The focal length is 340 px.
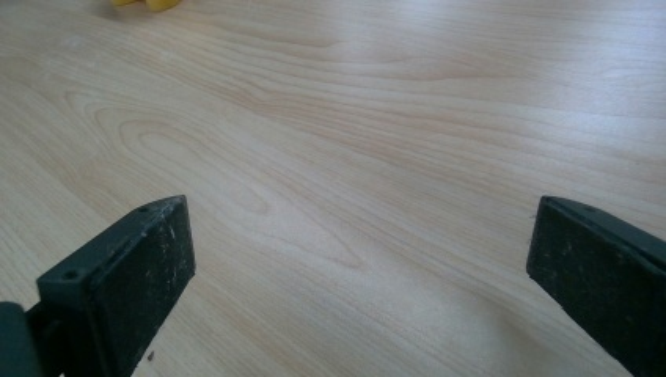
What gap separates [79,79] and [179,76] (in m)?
0.09

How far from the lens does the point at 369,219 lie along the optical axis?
0.14 m

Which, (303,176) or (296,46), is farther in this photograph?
(296,46)

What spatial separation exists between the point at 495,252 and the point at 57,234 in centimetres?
18.9

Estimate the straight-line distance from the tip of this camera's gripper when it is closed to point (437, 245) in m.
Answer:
0.03

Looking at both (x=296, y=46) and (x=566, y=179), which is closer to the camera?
(x=566, y=179)

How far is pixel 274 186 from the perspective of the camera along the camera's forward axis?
0.508ft

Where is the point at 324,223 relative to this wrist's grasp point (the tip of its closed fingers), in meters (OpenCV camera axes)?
(-0.012, 0.008, 0.025)

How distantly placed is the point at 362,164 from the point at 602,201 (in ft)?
0.30

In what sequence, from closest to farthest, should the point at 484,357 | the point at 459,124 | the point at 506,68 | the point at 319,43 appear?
the point at 484,357 < the point at 459,124 < the point at 506,68 < the point at 319,43

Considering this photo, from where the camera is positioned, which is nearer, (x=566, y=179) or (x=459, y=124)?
(x=566, y=179)

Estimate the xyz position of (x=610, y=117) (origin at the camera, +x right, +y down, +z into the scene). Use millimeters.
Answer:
(122, -31, 148)

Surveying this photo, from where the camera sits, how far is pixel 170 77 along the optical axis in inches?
9.20

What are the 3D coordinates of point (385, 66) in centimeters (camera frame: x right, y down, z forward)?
(3.1, -7.1, 20.0)

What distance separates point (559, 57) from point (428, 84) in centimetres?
7.1

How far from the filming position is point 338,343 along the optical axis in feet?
0.35

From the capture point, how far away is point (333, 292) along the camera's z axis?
11.9 cm

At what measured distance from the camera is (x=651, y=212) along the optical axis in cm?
11.8

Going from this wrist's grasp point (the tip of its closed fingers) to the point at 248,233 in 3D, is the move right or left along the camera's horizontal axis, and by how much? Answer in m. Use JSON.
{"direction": "left", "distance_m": 0.043}

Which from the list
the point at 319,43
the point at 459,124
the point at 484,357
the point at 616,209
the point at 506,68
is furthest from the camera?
the point at 319,43

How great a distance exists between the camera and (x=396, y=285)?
0.12 m

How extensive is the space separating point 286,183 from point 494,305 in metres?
0.10

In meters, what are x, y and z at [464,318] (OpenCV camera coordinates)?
(0.041, 0.041, 0.107)

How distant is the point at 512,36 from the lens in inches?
7.81

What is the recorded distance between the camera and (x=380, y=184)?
145 millimetres

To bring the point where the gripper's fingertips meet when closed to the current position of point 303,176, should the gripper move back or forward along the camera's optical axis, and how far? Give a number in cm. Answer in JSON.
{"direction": "forward", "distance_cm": 4.3}

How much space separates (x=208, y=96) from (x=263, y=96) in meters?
0.04
